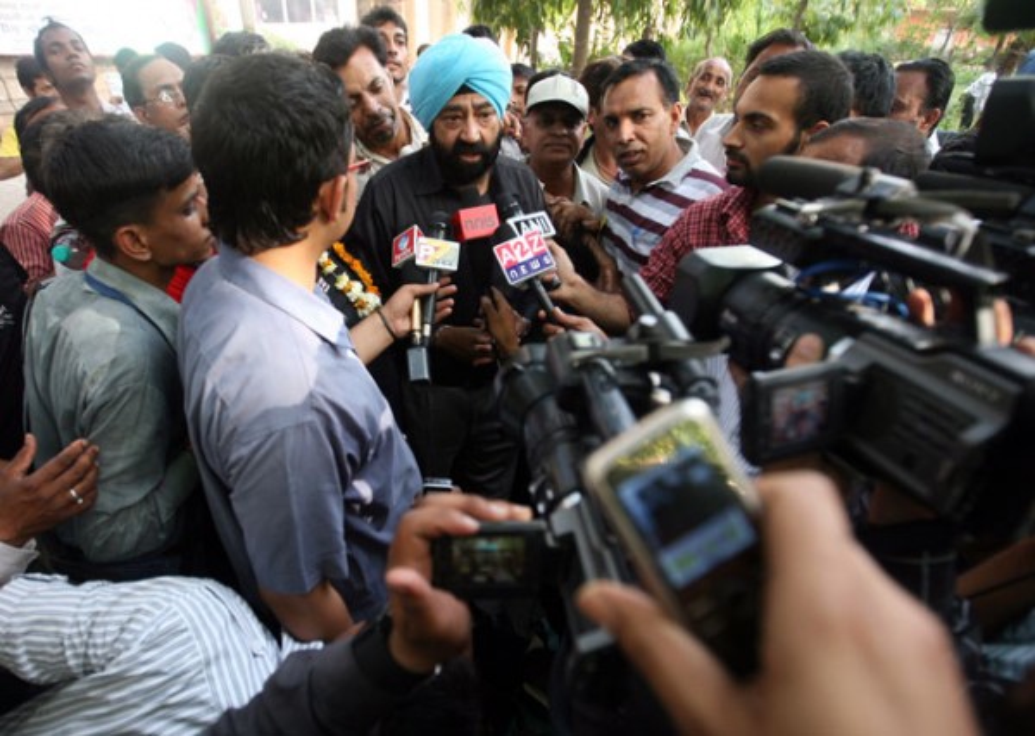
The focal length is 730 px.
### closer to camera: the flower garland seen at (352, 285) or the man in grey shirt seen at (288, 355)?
the man in grey shirt

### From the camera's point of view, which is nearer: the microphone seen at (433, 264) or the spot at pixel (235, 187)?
the spot at pixel (235, 187)

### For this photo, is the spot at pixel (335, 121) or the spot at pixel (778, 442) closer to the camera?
the spot at pixel (778, 442)

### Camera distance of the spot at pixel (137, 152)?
89.7 cm

